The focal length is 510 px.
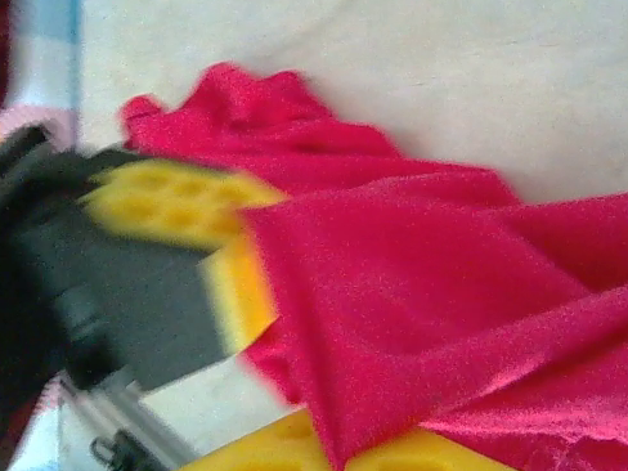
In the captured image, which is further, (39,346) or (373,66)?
(373,66)

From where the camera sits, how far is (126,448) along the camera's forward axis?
1.875ft

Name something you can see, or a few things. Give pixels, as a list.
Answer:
- shirt [416, 318]

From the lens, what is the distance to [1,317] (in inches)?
4.89

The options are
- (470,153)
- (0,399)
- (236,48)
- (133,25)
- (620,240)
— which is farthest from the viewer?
(133,25)

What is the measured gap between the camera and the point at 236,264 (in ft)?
0.428

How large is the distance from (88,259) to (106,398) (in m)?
0.572

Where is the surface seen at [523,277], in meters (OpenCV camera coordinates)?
(0.080, 0.016, 0.191)

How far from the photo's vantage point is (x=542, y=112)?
22.8 cm

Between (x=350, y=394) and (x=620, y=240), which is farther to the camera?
(x=620, y=240)

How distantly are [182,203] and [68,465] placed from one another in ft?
2.495

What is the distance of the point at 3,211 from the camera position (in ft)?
0.425

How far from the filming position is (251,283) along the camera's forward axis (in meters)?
0.136

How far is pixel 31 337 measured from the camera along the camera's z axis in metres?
0.137

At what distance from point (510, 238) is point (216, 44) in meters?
0.310

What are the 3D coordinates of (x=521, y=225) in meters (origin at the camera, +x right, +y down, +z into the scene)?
(0.085, -0.004, 0.204)

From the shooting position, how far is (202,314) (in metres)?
0.136
